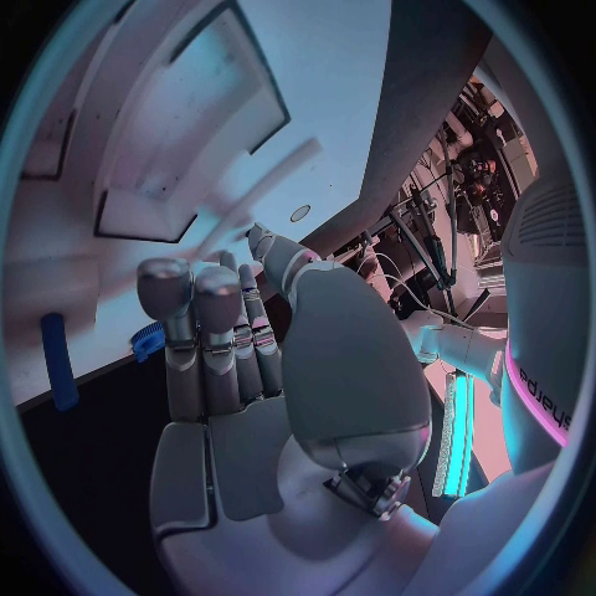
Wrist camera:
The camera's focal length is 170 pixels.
- estimated depth of the spot at pixel (226, 247) (inches): 5.1
- the spot at pixel (384, 200) depth (inches): 13.4
- measured depth of the spot at pixel (397, 239) (inches): 48.6
- range to the spot at pixel (306, 206) (inches): 6.0
- distance camera to the spot at pixel (292, 145) (inches): 3.2
